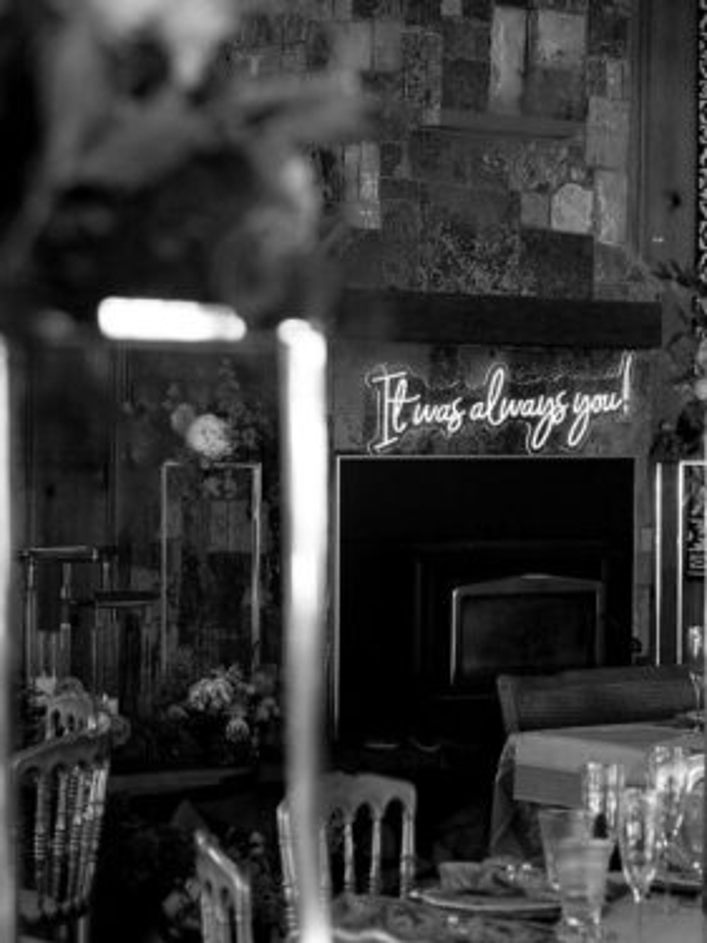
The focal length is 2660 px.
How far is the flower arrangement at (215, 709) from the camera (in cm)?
734.8
